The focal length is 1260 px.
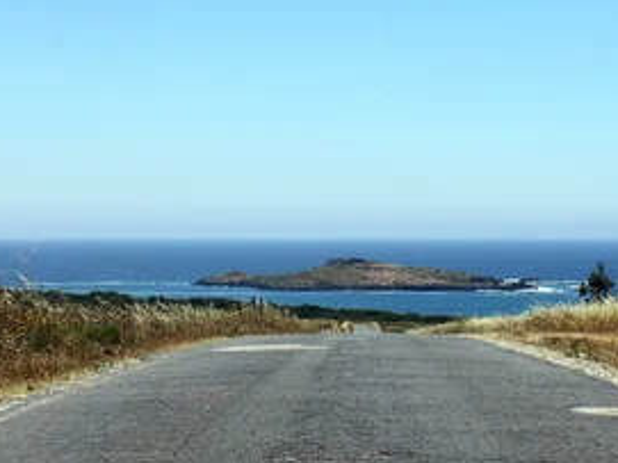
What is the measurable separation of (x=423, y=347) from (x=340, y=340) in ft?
11.5

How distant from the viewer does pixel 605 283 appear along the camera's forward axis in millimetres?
70436

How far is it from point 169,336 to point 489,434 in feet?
60.8

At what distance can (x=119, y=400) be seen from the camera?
13.6 m

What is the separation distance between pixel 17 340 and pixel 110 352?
3.21 m

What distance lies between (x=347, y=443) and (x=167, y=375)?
7.54 metres

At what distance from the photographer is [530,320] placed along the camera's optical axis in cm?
4094

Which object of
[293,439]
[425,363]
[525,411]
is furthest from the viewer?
[425,363]

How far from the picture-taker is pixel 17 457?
960 centimetres

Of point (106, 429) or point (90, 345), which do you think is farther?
point (90, 345)

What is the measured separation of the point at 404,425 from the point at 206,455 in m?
2.26

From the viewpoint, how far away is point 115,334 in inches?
927

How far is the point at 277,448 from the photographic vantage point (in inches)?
384

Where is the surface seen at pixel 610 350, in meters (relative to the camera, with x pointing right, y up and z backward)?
(5.42, -2.14, -22.43)

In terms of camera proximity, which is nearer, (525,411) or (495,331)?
(525,411)

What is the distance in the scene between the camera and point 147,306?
35.0m

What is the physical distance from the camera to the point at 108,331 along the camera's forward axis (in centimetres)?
2340

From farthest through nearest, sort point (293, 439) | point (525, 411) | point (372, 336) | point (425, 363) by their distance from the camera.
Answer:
point (372, 336) → point (425, 363) → point (525, 411) → point (293, 439)

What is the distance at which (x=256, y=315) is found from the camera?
1687 inches

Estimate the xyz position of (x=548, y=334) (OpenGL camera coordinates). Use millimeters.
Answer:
(6421, -2755, -33476)

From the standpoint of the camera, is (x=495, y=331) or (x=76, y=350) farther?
(x=495, y=331)

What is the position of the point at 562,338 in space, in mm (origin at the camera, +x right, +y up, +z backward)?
(5829, -2471, -28732)

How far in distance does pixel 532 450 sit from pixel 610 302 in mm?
31018
